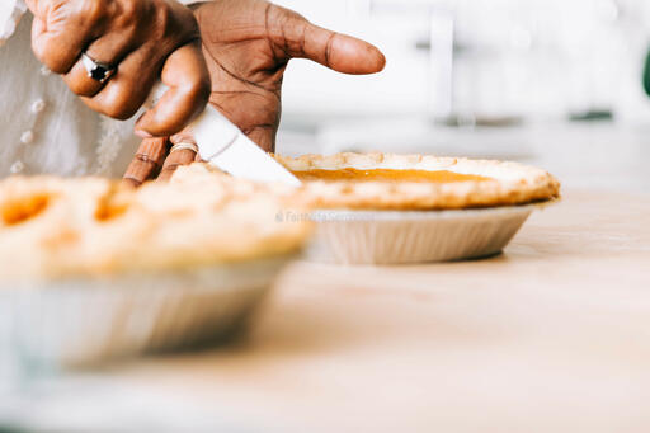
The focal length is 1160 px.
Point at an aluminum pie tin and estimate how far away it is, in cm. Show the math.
Pixel: (414, 235)
Edge pixels: (310, 245), (526, 220)
Size in pixels = sqrt((526 - 310)**2 + (245 - 220)**2) = 217 px
Real size ~ 14.9 cm
Distance = focal length * real size / size in pixels = 1160 * 14.9 / 217 = 79.6 cm
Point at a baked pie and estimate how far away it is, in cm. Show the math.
Pixel: (417, 205)
Edge pixels: (310, 205), (559, 194)
Size in pixels = sqrt((559 - 310)**2 + (205 - 194)**2) = 249 px
Real size ~ 17.2 cm
Distance = focal length * real size / size in pixels = 1160 * 17.2 / 249 = 80.1 cm
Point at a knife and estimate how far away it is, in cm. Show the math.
Pixel: (231, 147)
Edge pixels: (151, 92), (298, 186)
Size in pixels = sqrt((298 - 151)**2 + (186 - 92)**2) = 174 px
Real size ~ 13.4 cm
Distance = focal length * real size / size in pixels = 1160 * 13.4 / 174 = 89.3 cm
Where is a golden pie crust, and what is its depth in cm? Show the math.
Pixel: (418, 189)
Edge pixels: (276, 156), (557, 187)
Size in pixels = sqrt((557 - 276)**2 + (187 - 156)**2) = 283 px
Real size ~ 20.0 cm
Distance = focal length * real size / size in pixels = 1160 * 20.0 / 283 = 82.0 cm
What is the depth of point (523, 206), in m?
0.834
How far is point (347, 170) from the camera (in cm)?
100.3
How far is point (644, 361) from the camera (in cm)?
62.2
